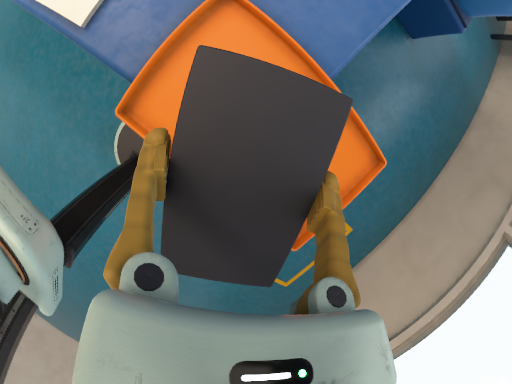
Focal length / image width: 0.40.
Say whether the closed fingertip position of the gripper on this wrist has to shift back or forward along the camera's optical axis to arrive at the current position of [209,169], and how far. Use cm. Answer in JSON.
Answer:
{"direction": "back", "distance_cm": 2.8}

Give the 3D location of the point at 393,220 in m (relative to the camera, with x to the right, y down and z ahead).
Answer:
(1.260, 0.261, 1.559)

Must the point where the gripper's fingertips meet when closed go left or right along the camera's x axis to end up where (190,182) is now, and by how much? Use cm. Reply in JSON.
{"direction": "left", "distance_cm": 2.9}

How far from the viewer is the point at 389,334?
105.3cm

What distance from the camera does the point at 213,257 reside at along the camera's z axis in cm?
13.3

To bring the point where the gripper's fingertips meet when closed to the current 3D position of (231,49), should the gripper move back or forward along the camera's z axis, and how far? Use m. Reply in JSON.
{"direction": "forward", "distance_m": 0.135}

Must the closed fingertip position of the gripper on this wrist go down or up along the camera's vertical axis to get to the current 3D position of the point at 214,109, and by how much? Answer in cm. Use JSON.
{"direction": "up", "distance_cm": 2.4}

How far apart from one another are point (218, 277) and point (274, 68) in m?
0.142

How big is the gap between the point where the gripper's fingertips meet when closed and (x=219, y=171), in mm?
30

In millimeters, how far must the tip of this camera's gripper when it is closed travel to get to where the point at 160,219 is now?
1338

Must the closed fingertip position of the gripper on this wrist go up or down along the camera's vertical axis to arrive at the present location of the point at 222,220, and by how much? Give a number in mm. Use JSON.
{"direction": "down", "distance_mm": 35}

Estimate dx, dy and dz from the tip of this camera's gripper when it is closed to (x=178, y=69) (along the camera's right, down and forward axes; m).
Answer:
(-0.118, -0.181, 0.138)

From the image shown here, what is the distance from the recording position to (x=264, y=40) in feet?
0.877

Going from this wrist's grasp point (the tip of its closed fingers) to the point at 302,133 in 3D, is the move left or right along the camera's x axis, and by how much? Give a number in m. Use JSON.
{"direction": "right", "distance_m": 0.032}

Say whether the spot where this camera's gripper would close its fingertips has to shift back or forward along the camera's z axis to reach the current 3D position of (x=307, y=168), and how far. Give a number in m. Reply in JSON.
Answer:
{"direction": "back", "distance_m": 0.021}

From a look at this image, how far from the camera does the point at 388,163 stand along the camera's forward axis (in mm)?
1301

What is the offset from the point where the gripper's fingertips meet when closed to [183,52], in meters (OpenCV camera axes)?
(-0.110, -0.208, 0.126)

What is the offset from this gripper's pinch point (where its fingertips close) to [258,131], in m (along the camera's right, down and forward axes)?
(0.009, -0.014, -0.033)

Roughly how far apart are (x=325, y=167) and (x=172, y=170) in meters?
0.087

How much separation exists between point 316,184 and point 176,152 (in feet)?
0.269
